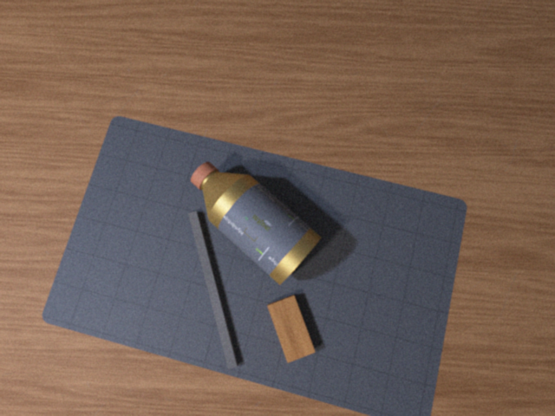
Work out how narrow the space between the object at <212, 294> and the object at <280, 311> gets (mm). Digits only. 49
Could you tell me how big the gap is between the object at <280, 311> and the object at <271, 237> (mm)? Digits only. 19
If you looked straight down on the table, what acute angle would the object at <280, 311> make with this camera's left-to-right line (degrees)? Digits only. 69
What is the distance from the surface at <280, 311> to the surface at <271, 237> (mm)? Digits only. 92
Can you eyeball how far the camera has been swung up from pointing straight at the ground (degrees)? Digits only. 10
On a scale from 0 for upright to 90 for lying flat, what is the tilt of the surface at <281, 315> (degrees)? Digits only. 90
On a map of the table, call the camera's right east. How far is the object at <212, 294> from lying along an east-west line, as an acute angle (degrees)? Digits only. 73
